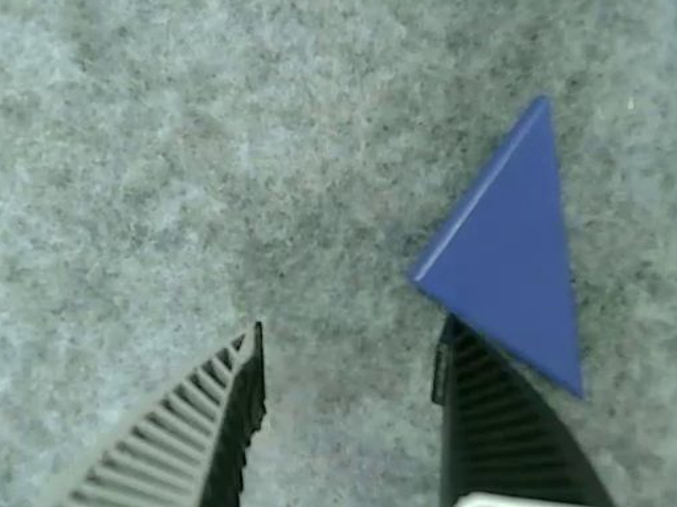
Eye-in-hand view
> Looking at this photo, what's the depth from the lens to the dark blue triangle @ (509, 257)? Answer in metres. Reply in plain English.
The depth of the dark blue triangle @ (509, 257) is 0.131 m.
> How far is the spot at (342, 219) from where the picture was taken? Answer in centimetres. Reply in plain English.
The distance between the lens and the spot at (342, 219) is 13.6 cm.
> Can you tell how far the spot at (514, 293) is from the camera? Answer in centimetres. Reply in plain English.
The spot at (514, 293) has a depth from the camera of 13.2 cm.
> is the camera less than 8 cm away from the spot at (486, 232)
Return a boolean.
false
